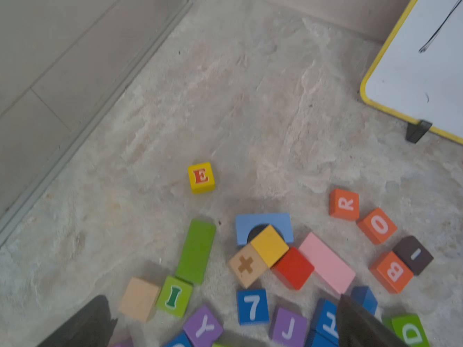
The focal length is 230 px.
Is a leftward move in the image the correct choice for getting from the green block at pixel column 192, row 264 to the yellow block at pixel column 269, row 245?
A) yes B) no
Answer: B) no
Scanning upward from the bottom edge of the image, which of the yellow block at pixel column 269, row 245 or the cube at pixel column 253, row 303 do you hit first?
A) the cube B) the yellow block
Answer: A) the cube
